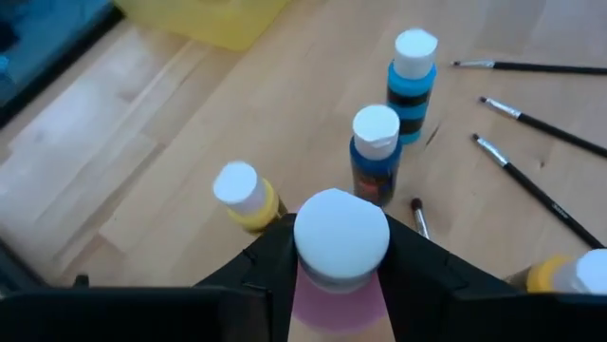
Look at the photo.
Does the width of the white cap at 415,43 exceed 6cm?
No
In this picture, how far from the camera is the white cap at 415,43? Round it.
20cm
